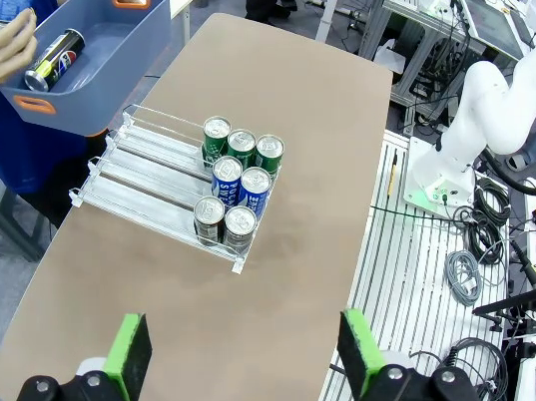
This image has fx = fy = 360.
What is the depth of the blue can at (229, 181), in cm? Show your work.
Actual size ≈ 4.5 cm
Opposite edges: (213, 181), (239, 182)
Apparent size = √((239 − 213)² + (182 − 181)²) = 26 px
Depth = focal length × actual size ÷ apparent size = 360 × 4.5 ÷ 26 = 62.3 cm
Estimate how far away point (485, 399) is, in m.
0.68
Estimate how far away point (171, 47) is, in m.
2.23
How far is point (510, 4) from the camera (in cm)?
173.6
